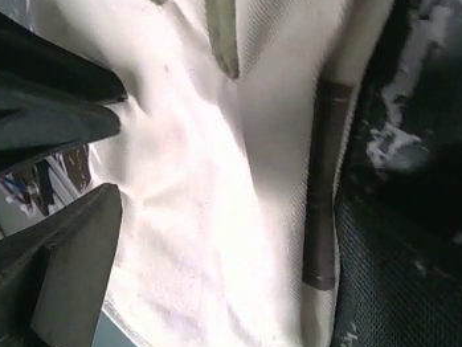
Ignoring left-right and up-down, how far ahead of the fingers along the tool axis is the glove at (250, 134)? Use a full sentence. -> The axial distance from the jaws to the glove at (250, 134) is 0.7 centimeters.
